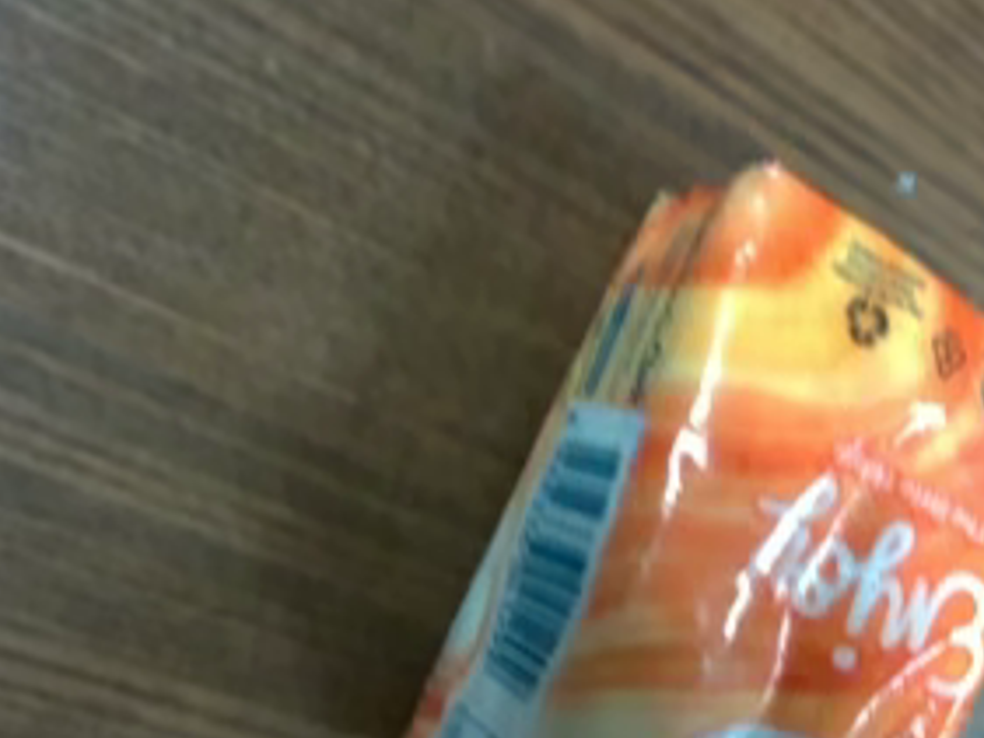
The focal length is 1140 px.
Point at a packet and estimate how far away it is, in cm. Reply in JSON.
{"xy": [814, 459], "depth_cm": 10.7}
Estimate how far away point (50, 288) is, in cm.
10.5
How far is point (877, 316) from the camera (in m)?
0.11
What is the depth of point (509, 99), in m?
0.12
